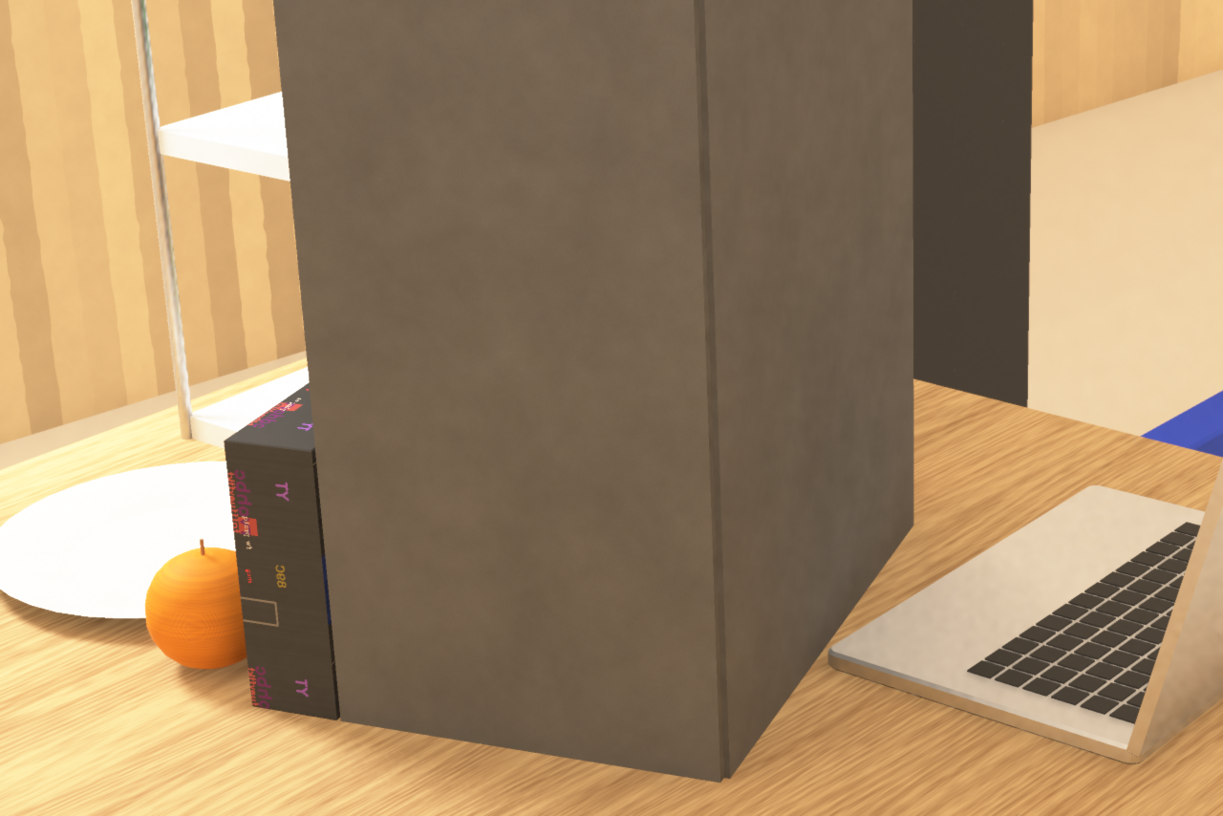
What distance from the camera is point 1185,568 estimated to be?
1.612 metres

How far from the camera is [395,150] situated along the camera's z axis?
1.348 metres

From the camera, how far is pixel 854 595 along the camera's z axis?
5.277 feet

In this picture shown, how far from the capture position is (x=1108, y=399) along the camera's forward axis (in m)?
4.233

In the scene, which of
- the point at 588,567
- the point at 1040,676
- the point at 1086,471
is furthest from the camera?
the point at 1086,471

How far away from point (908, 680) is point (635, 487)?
0.237m

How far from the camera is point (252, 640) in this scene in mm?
1502

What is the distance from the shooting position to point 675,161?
1287 mm

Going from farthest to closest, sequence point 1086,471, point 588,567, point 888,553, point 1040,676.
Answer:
point 1086,471 → point 888,553 → point 1040,676 → point 588,567

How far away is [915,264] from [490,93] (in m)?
2.134

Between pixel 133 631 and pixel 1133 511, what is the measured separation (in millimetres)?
663

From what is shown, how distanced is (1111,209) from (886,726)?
3.917 metres

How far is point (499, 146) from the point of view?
4.341 feet

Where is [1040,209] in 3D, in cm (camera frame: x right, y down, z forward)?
(88.8, -41.0, 525.7)

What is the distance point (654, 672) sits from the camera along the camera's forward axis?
1.401m

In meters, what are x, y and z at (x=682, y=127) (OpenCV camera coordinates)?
(0.036, -0.141, 1.279)

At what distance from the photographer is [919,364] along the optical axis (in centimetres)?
345.3

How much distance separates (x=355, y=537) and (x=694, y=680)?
212 mm

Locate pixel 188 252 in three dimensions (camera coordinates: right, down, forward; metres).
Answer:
(-0.736, -0.270, 4.428)

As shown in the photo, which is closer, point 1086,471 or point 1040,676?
point 1040,676

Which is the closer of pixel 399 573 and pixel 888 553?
pixel 399 573

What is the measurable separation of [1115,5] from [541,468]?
4.829 meters

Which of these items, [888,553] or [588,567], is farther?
[888,553]
